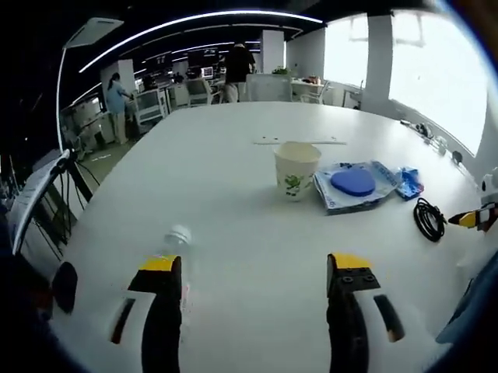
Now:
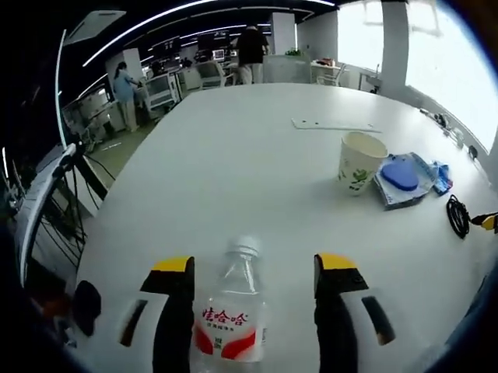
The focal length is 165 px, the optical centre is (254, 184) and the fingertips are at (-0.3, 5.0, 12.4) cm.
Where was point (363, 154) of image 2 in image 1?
[291, 160]
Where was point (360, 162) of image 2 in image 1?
[290, 168]
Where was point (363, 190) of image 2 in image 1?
[303, 196]
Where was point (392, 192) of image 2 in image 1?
[337, 197]
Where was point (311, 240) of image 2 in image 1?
[249, 243]
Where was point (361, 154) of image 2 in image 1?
[289, 161]
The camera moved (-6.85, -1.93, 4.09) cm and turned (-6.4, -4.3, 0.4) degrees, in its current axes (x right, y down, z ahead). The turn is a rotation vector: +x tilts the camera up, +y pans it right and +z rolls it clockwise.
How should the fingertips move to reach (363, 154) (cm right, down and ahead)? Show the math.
In image 1: (291, 160)
Lens distortion: too large to triangulate
Depth ≈ 16.4 cm
Right of the camera ≈ 13.1 cm
Down from the camera ≈ -3.6 cm
Offset = (right, down, depth) − fingertips = (13.1, -3.6, 16.4) − (-0.3, 5.0, 12.4) = (13.4, -8.6, 4.0) cm
Between the fingers? no
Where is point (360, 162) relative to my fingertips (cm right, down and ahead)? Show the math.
In image 1: (290, 168)
Lens distortion: too large to triangulate
Depth ≈ 17.4 cm
Right of the camera ≈ 13.3 cm
Down from the camera ≈ -2.8 cm
Offset = (right, down, depth) − fingertips = (13.3, -2.8, 17.4) − (-0.3, 5.0, 12.4) = (13.6, -7.8, 5.0) cm
Between the fingers? no
